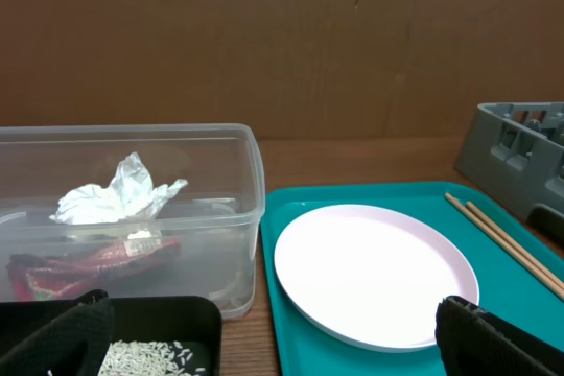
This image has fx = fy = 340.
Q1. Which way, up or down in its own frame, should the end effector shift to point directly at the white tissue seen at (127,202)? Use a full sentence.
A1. In the tool frame, pointing straight at the white tissue seen at (127,202) requires the gripper to move down.

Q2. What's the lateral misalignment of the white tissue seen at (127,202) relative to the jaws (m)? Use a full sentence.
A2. To be in line with the white tissue seen at (127,202), the fingertips should slide 0.151 meters left.

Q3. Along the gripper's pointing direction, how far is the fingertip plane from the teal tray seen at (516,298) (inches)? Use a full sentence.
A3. To be level with the teal tray seen at (516,298), the gripper must still advance 6.7 inches.

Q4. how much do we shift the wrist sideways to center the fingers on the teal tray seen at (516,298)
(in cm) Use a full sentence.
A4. In the left-right direction, the teal tray seen at (516,298) is displaced from the claw by 22.8 centimeters right.

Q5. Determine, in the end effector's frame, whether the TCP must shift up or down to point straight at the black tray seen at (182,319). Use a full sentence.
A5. To aim directly at the black tray seen at (182,319), the end effector must shift, in its own frame, down.

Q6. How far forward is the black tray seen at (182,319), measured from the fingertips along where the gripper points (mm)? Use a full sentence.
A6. Measured along the approach axis, the fingertips are short of the black tray seen at (182,319) by 115 millimeters.

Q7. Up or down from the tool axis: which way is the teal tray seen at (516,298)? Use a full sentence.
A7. To aim directly at the teal tray seen at (516,298), the end effector must shift, in its own frame, down.

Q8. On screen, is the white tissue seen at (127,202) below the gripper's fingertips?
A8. No.

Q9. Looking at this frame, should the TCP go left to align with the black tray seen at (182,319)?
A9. Yes

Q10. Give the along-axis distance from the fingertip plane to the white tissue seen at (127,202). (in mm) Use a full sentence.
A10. Projected onto the approach axis, the distance from the fingertips to the white tissue seen at (127,202) comes to 231 millimeters.

